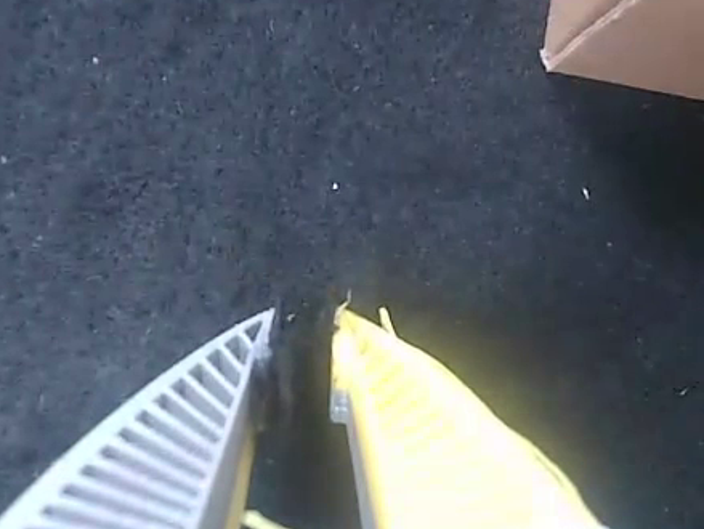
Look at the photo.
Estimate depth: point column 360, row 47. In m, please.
0.139m
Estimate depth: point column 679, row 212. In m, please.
0.139m
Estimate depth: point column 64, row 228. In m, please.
0.131m
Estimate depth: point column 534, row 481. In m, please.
0.087m
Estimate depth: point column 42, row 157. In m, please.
0.132m
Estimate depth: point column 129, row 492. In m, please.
0.089m
